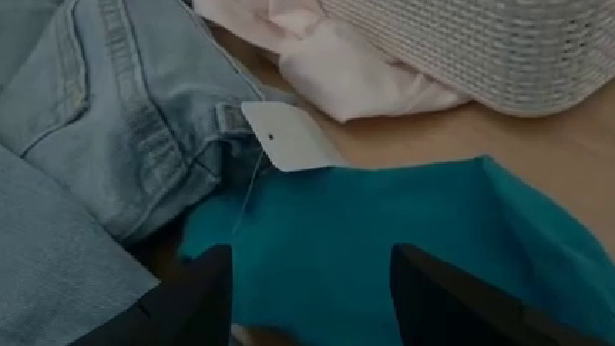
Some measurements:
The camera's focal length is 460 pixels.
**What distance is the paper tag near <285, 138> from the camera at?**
Around 7.2 inches.

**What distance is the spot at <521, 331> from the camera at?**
Around 2.6 inches.

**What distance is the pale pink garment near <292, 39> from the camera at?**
Around 9.7 inches.

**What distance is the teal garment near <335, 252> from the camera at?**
Around 6.8 inches.

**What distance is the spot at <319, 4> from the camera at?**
Around 9.8 inches.

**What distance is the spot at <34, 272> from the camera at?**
Around 6.0 inches.

